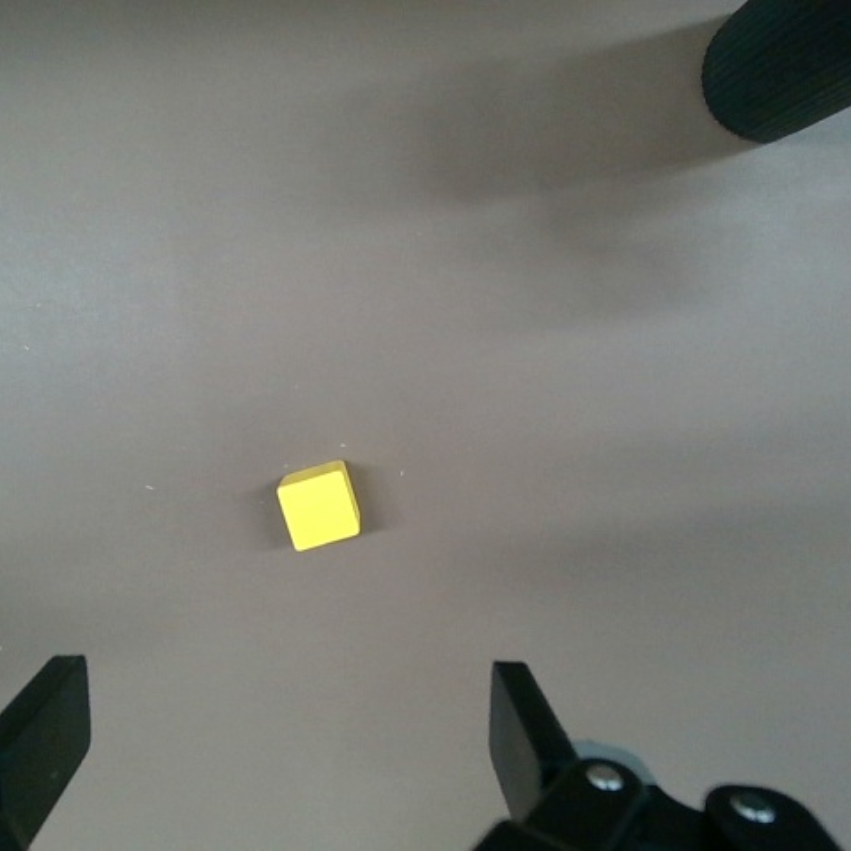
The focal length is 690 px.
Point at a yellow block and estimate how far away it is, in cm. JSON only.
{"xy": [320, 500], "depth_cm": 48.8}
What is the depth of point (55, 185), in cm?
51.3
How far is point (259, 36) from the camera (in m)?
0.49
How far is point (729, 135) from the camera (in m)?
0.49
